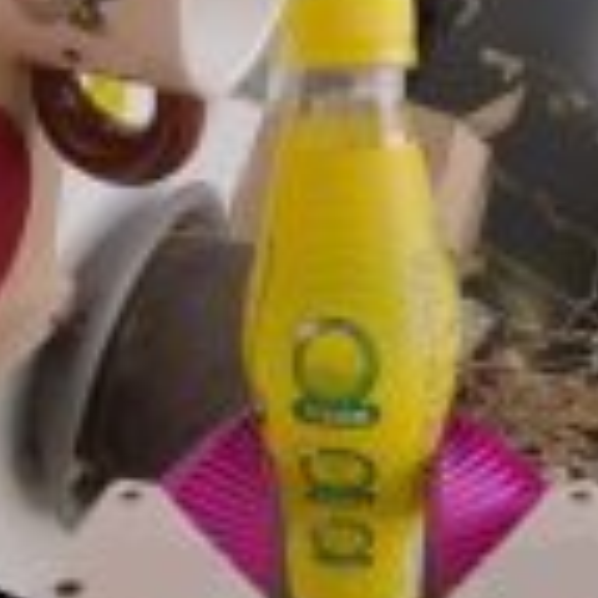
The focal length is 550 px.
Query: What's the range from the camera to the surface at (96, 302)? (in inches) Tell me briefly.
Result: Depth: 10.6 inches.
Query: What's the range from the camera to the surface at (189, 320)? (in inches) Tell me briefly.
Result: Depth: 12.1 inches.
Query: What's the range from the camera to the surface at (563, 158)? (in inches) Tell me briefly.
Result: Depth: 85.5 inches.
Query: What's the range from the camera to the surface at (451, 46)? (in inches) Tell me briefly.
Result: Depth: 80.1 inches.
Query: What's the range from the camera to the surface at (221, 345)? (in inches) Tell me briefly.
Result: Depth: 11.8 inches.
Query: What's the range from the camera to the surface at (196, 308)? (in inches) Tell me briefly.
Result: Depth: 12.2 inches.
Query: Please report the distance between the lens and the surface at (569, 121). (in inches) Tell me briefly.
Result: 81.9 inches or so.
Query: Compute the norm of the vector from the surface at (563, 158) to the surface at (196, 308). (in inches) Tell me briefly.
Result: Close to 91.2 inches.
